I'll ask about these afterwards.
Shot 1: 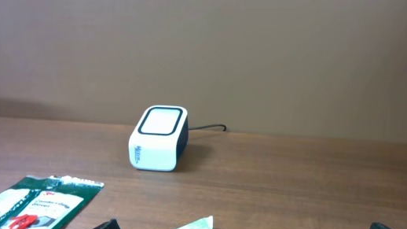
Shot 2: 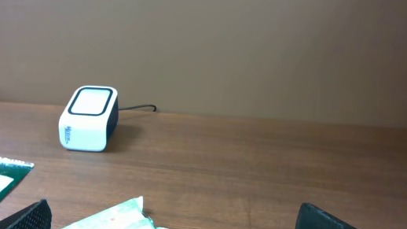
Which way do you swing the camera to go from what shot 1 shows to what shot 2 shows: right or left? right
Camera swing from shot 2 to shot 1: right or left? left
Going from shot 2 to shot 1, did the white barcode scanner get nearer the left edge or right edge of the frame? right edge
